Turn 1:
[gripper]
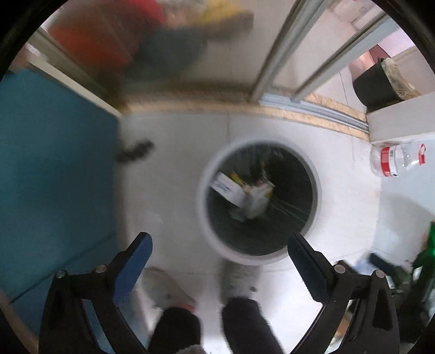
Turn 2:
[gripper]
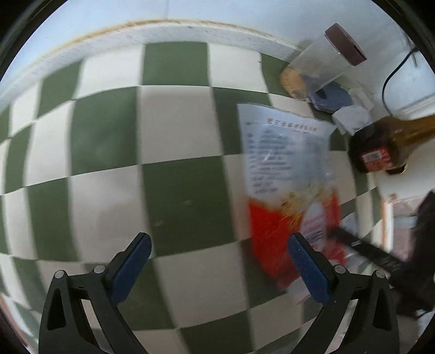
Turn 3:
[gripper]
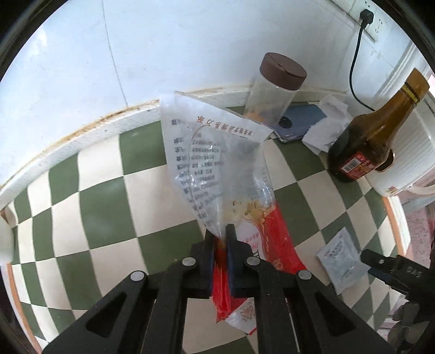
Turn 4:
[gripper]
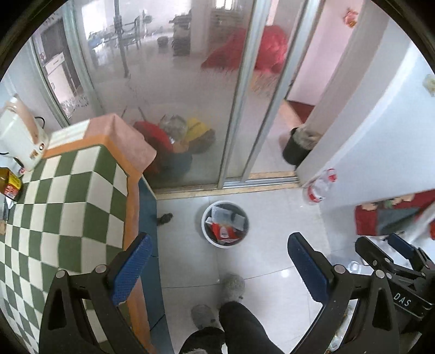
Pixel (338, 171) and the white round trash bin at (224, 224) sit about 88.3 cm from each other.
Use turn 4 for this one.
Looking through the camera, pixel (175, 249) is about 94.5 cm away.
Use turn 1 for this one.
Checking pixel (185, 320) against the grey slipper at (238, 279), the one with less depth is pixel (185, 320).
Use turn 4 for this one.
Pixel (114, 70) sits 35.5 cm from the camera.
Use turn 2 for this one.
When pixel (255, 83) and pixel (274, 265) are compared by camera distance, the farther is pixel (255, 83).
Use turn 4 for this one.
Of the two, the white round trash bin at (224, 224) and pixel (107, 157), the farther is the white round trash bin at (224, 224).
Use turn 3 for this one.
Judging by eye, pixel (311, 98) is 30.0 cm from the camera.
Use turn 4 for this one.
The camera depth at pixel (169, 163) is 85.9 cm.
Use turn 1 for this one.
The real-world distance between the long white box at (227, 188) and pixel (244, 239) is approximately 13.0 cm.
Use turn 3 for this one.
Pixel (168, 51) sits 15.3 cm from the camera.
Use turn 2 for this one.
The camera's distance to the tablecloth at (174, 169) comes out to 13.5 cm.
